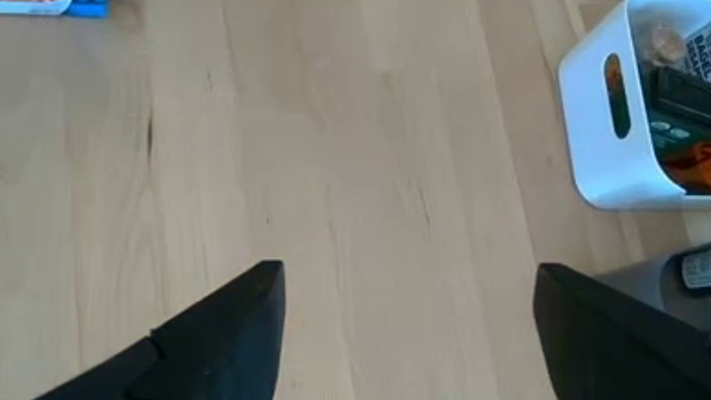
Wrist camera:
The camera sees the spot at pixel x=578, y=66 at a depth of 42 cm.
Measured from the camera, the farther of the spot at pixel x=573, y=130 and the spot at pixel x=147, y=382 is the spot at pixel x=573, y=130.
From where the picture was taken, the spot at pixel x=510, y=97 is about 43 cm away.
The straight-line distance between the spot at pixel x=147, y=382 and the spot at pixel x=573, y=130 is 42 cm.
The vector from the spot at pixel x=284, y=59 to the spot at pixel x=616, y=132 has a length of 22 cm.
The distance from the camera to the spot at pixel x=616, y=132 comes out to 39 cm.
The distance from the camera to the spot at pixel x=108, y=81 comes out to 34 cm.
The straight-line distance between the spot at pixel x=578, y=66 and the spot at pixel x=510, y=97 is 5 cm.
